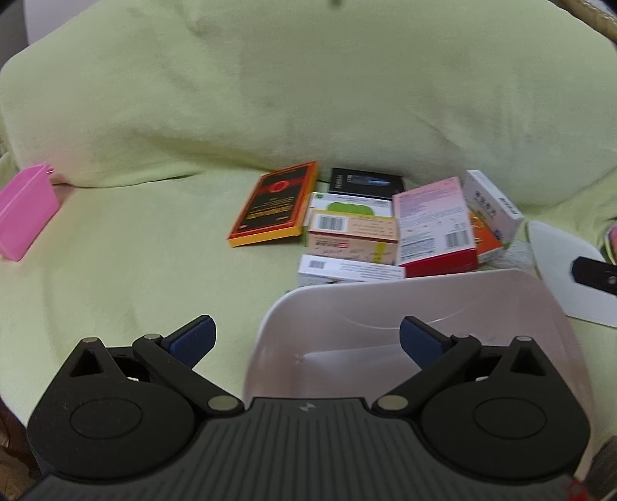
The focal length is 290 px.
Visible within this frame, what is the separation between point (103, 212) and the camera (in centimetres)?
48.6

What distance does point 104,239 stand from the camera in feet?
1.424

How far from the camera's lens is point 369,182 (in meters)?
0.448

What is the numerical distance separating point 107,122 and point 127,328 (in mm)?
425

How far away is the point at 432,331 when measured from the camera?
10.8cm

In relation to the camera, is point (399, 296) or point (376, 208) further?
point (376, 208)

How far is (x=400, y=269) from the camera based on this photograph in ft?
1.078

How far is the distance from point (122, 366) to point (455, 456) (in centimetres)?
10.0

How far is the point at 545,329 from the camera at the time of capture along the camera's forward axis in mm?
207

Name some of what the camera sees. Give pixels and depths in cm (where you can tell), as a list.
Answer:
- black box [364,181]: 44.9 cm
- black-and-orange box [275,204]: 41.7 cm
- empty pale pink bin [386,305]: 23.8 cm
- beige barcoded box [352,235]: 31.9 cm
- white lid [563,270]
- pink container [25,209]

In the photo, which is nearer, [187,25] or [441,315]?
[441,315]

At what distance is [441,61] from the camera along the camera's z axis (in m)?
0.307

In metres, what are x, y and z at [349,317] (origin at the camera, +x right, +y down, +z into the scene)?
(0.034, 0.057, 0.247)

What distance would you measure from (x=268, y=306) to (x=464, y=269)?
0.243 metres

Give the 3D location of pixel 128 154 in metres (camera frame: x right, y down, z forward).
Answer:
(-0.384, -0.205, 0.499)

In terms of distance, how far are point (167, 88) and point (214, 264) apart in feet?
1.086

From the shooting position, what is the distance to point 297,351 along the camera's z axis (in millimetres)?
276

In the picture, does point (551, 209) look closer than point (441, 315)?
No
